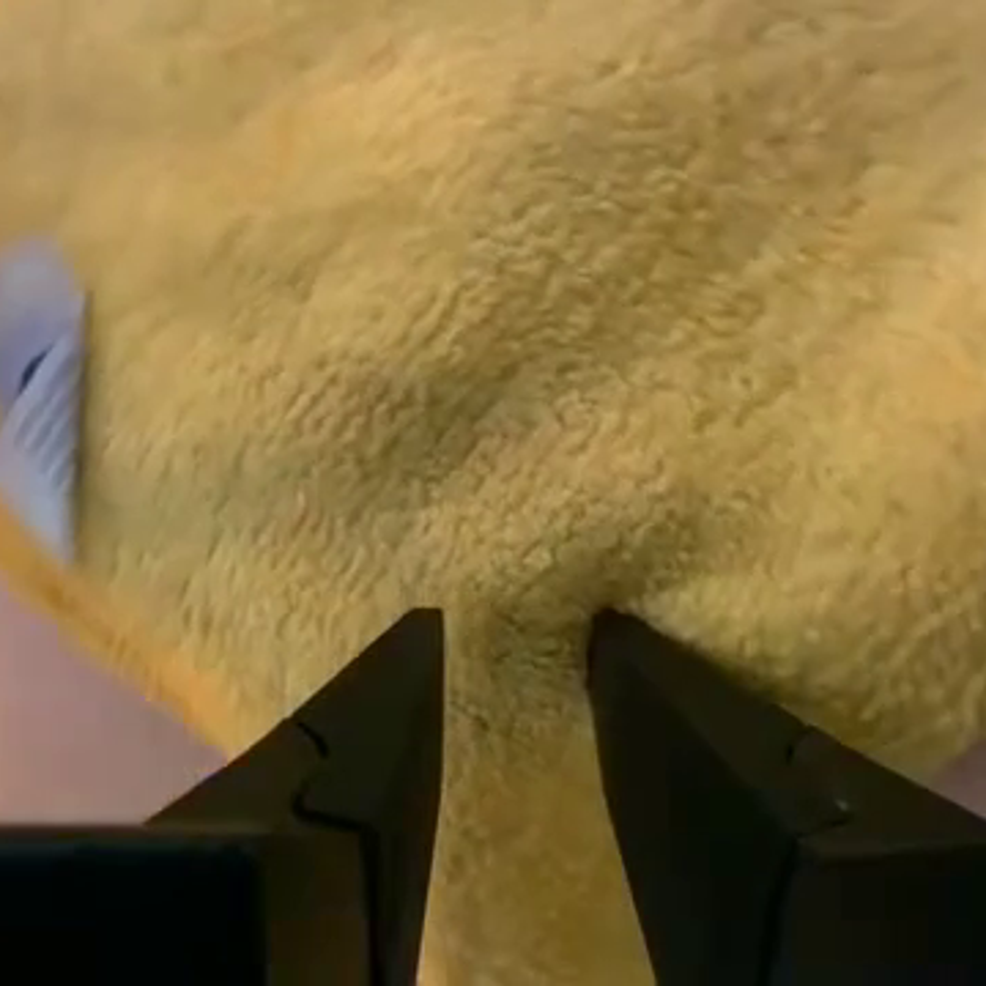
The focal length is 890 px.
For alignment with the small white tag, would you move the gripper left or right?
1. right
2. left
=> 2
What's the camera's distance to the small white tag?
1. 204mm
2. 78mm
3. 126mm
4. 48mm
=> 3
